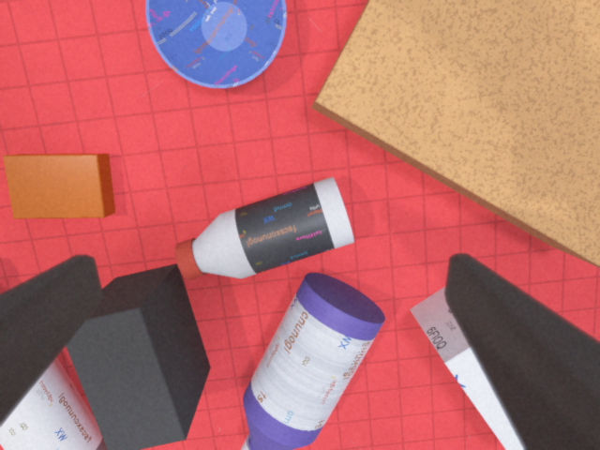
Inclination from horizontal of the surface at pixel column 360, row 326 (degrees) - 18°
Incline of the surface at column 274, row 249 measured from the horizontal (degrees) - 15°
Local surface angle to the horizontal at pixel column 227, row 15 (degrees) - 0°
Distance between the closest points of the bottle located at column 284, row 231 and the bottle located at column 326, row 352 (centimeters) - 1.4 cm
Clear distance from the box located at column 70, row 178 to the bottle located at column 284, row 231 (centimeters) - 5.8 cm
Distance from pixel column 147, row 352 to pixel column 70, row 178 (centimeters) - 14.3 cm
